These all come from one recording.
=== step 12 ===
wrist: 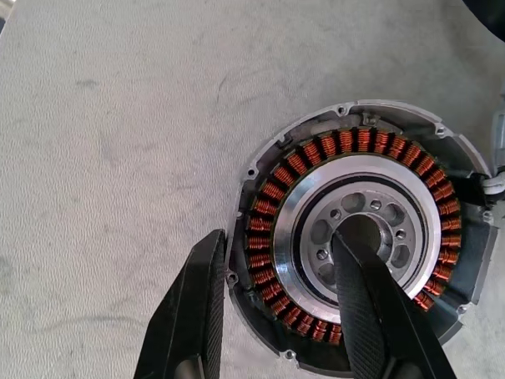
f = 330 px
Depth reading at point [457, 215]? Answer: 11.0 cm
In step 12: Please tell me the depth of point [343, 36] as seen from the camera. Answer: 16.0 cm
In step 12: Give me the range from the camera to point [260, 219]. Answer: 11.3 cm
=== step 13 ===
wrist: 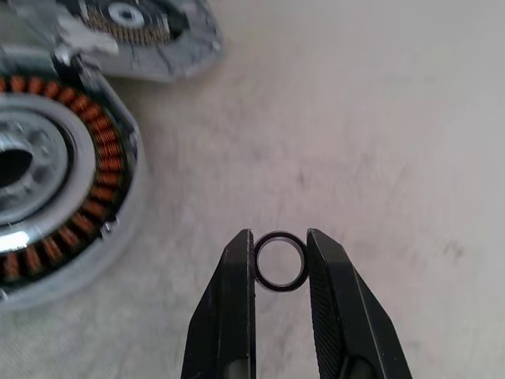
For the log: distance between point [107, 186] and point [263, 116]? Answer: 9.1 cm
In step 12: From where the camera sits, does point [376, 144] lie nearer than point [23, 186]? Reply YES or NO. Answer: YES
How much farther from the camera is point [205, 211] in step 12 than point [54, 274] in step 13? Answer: 3.2 cm
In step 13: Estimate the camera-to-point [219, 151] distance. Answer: 16.2 cm
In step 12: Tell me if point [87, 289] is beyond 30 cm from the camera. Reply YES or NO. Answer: NO
